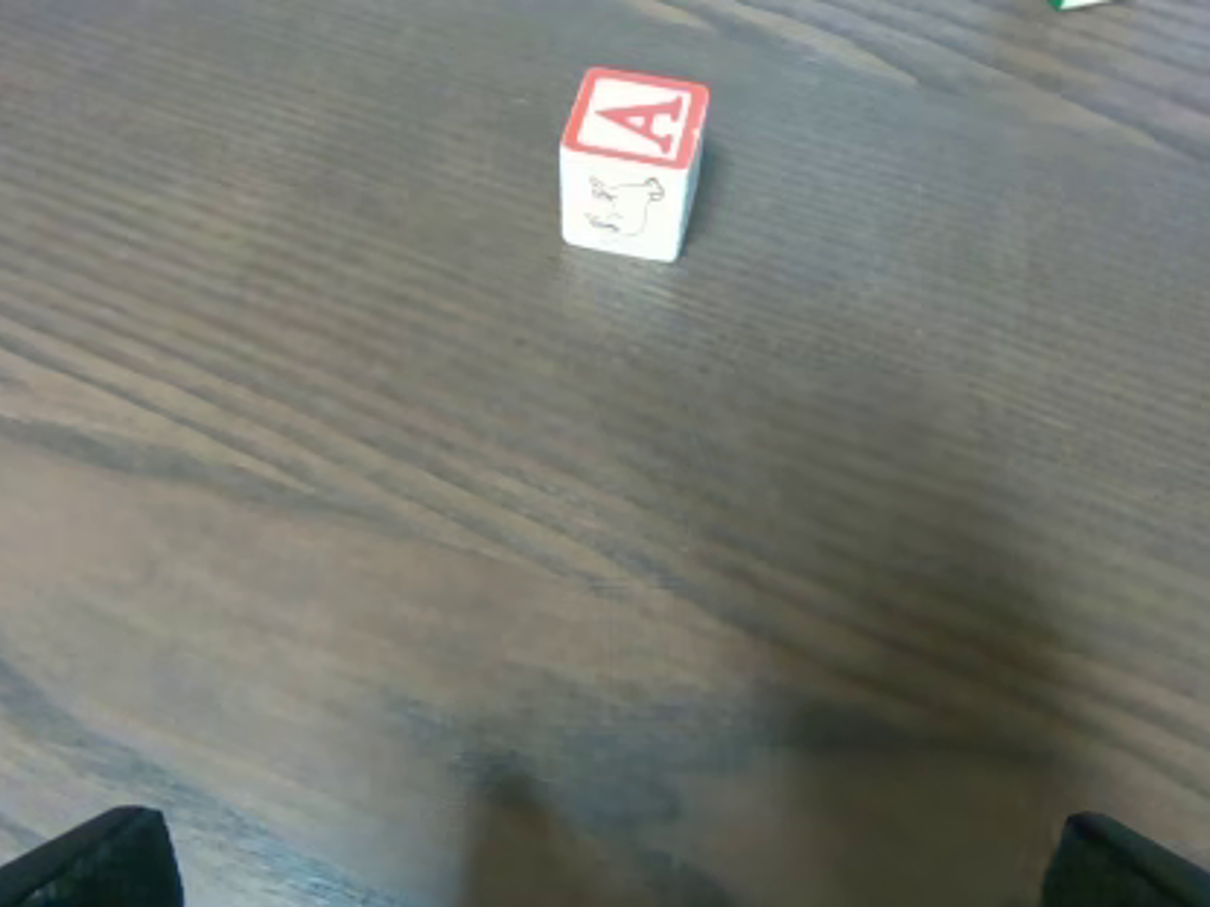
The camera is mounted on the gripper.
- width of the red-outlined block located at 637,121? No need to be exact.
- 0.03 metres
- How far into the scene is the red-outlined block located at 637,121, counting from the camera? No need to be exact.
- 0.22 metres
